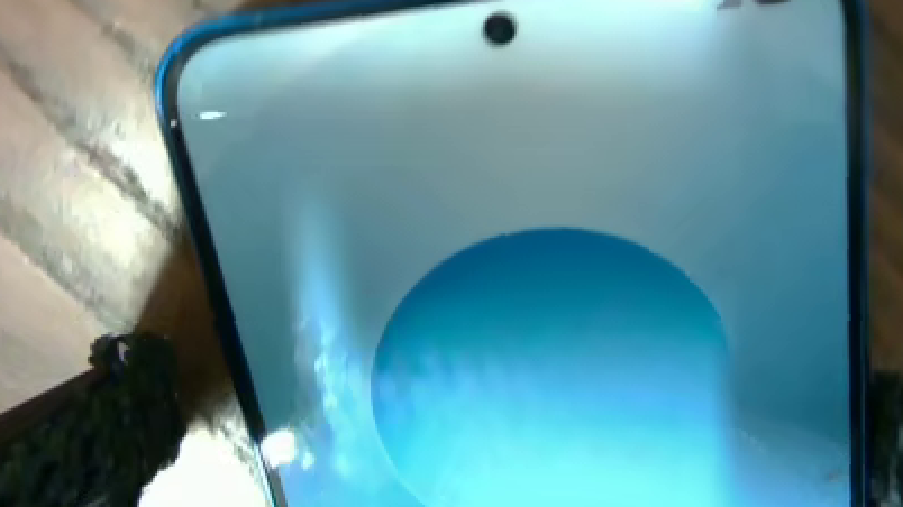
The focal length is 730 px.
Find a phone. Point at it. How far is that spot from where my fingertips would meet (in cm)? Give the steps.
Where the fingertips would meet: at (503, 409), depth ≈ 9.5 cm
Phone: at (522, 164), depth ≈ 8.5 cm
Forward = object depth - fingertip depth = 8.5 - 9.5 = -1.0 cm
Right of the fingertips ≈ 0.2 cm
Down from the fingertips ≈ -3.2 cm
Total distance = √(forward² + right² + down²) = √((-1.0)² + 0.2² + (-3.2)²) = 3.4 cm
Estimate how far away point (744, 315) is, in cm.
9.0
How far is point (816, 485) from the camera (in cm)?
9.5
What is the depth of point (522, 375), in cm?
8.9
